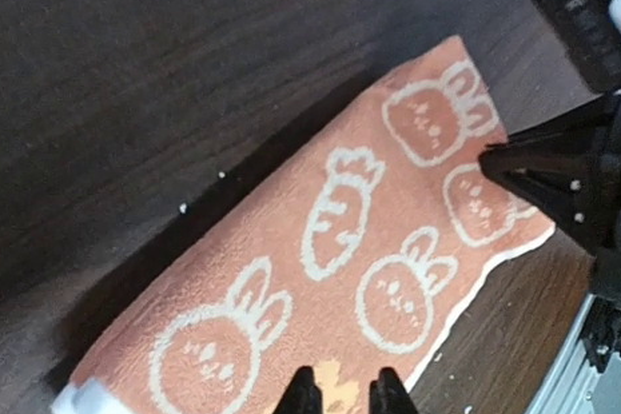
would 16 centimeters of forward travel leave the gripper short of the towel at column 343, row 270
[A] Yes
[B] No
B
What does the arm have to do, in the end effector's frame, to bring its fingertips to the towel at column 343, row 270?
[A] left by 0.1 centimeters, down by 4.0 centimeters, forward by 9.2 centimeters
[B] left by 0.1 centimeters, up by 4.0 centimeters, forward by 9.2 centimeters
A
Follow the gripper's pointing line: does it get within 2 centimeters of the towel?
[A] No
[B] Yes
A
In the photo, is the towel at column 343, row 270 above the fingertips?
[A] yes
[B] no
A
